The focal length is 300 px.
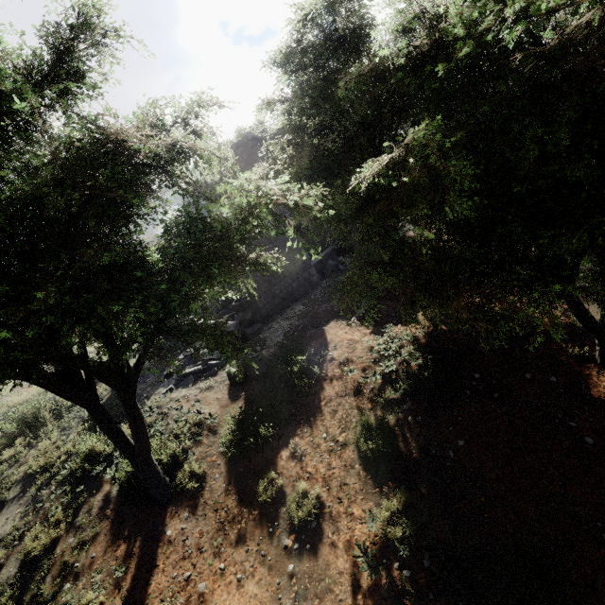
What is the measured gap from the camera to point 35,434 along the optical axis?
10.3 meters

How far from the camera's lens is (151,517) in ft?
21.3

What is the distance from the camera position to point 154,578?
18.4 feet

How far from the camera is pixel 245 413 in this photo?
7.97 meters

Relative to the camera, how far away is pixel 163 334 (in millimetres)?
4684

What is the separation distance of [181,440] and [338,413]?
418 cm

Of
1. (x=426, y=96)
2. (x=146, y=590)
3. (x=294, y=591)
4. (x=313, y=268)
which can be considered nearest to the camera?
(x=426, y=96)

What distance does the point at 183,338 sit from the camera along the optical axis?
479cm

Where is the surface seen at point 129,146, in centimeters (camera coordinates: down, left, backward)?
(-191, 212, -372)

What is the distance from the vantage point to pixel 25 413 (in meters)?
11.1

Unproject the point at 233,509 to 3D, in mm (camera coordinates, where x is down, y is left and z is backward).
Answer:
(4223, 1395, -6156)

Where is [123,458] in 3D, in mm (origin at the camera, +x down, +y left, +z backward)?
(3872, 4460, -7531)

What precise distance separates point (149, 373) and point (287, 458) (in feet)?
24.6

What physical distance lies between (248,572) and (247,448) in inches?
90.6

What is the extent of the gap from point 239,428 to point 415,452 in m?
3.91

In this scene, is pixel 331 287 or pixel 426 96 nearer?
pixel 426 96

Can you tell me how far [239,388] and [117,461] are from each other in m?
3.50

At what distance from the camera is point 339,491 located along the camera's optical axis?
6.01 metres

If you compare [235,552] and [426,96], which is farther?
[235,552]

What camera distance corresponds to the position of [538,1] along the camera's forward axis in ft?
7.98

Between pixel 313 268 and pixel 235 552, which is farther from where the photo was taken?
pixel 313 268

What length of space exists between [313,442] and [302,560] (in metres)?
2.16

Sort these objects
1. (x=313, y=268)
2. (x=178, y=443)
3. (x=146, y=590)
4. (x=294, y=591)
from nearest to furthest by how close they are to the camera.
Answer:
1. (x=294, y=591)
2. (x=146, y=590)
3. (x=178, y=443)
4. (x=313, y=268)
